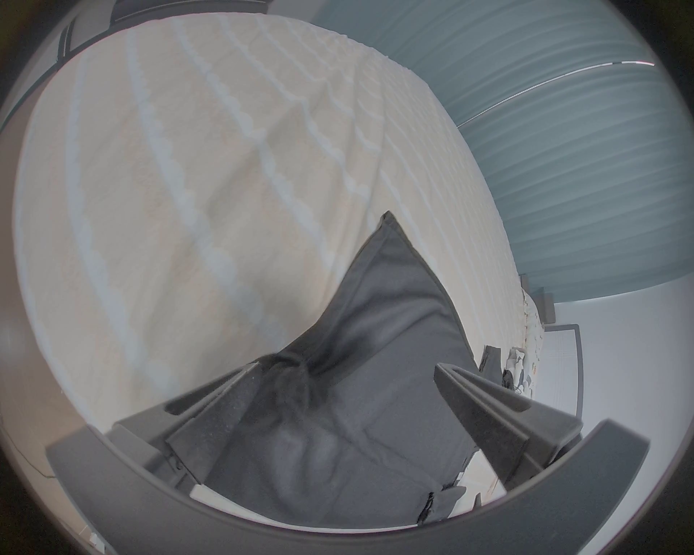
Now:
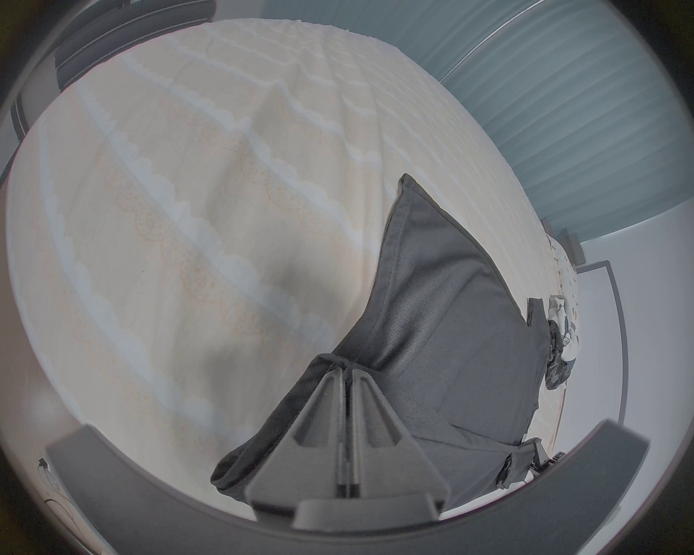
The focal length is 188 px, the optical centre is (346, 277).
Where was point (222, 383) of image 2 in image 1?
[184, 354]
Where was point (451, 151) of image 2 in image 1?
[443, 197]
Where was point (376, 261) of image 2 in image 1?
[339, 283]
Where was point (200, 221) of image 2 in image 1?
[200, 213]
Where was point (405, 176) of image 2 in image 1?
[387, 213]
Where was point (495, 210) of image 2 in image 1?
[471, 259]
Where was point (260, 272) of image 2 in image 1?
[238, 269]
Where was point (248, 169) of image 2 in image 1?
[251, 177]
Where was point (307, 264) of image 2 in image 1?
[279, 272]
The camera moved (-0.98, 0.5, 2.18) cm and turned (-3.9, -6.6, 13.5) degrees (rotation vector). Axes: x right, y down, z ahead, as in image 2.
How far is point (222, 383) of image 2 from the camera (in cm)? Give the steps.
Match in image 1: (184, 354)
Lens distortion: too large to triangulate
Depth by eye ≈ 8.1 cm
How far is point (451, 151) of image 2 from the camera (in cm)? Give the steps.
Match in image 1: (443, 197)
Lens distortion: too large to triangulate
Depth by eye ≈ 28.9 cm
